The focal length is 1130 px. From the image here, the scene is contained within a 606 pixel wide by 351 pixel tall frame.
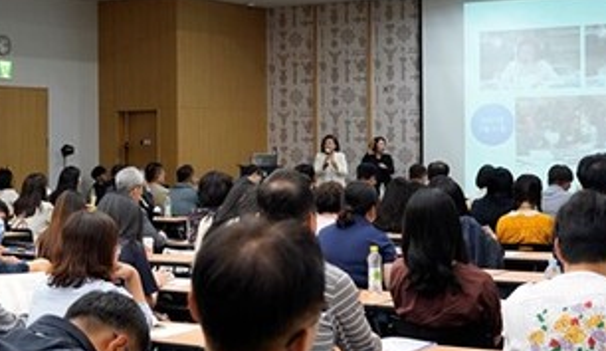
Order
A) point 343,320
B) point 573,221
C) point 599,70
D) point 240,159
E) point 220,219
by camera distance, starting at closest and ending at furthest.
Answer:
point 573,221
point 343,320
point 220,219
point 599,70
point 240,159

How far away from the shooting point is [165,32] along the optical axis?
15.4m

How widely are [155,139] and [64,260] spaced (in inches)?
460

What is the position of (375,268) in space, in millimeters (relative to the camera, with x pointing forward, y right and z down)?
(5757, 369, 475)

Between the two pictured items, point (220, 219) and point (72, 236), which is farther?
point (220, 219)

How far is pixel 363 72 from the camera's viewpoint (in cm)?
1601

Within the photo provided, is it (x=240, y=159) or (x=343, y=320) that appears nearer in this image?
(x=343, y=320)

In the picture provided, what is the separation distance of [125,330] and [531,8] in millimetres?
12643

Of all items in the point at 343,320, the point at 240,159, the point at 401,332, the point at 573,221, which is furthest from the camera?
the point at 240,159

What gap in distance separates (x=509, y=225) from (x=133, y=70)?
28.4 ft

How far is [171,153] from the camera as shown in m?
15.3

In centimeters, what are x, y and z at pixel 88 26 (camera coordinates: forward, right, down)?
(1596, -300, -207)

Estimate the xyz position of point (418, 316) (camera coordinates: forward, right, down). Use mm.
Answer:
(4403, 454, 550)

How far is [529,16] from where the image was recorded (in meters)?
14.4

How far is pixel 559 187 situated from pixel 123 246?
222 inches

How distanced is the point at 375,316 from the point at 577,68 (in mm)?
9328

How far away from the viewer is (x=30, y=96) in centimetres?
1505

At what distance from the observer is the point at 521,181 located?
803 centimetres

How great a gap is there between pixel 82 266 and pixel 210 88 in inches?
472

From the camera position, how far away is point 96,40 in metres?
16.1

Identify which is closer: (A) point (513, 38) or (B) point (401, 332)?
(B) point (401, 332)

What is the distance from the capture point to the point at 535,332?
292 centimetres

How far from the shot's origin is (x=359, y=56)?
632 inches
